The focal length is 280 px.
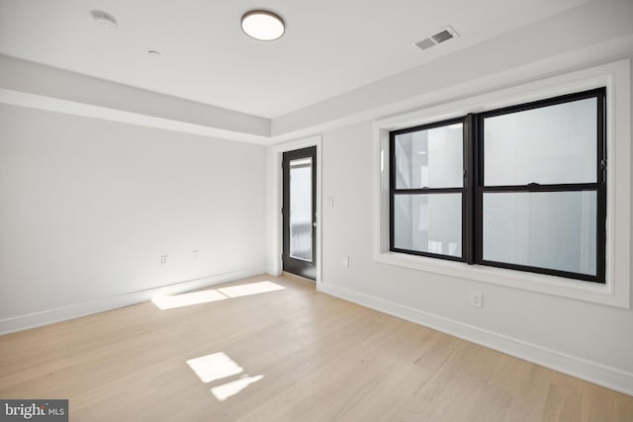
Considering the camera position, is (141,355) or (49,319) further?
(49,319)

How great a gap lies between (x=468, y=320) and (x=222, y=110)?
3947 millimetres

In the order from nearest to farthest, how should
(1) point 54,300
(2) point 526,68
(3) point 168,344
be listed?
(2) point 526,68
(3) point 168,344
(1) point 54,300

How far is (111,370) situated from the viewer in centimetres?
225

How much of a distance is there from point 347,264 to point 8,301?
3686 mm

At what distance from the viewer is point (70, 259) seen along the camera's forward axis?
322 centimetres

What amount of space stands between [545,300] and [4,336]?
5.01 metres

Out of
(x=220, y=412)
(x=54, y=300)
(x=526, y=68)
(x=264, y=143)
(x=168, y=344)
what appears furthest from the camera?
(x=264, y=143)

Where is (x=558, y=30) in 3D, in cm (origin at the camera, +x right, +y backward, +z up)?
(174, -203, 130)

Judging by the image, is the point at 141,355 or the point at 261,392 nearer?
the point at 261,392

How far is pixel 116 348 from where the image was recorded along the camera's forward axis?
2586 millimetres

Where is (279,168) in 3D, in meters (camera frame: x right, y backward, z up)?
(-0.65, -4.94, 0.74)

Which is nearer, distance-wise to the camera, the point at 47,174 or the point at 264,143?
the point at 47,174

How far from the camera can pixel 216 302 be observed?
370 cm

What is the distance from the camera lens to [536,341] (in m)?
2.33

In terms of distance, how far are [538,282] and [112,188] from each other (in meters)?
4.55

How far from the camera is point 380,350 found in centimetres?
254

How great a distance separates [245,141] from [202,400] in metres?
3.78

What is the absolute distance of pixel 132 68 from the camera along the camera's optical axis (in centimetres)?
282

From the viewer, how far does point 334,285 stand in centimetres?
395

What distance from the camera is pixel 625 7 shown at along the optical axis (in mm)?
1807

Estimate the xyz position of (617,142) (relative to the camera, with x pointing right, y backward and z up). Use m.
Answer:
(2.07, -1.95, 0.47)

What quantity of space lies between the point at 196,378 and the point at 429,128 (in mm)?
3255
